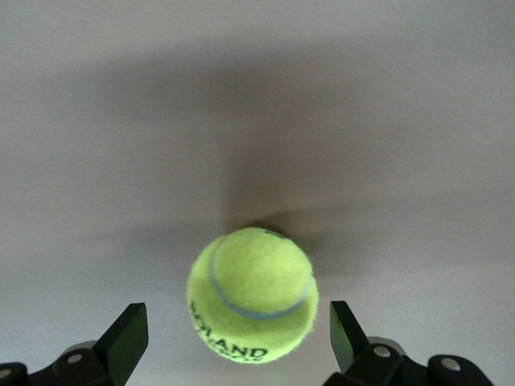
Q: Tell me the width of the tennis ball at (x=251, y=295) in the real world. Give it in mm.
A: 64 mm.
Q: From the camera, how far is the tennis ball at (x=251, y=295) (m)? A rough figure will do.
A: 0.14 m.
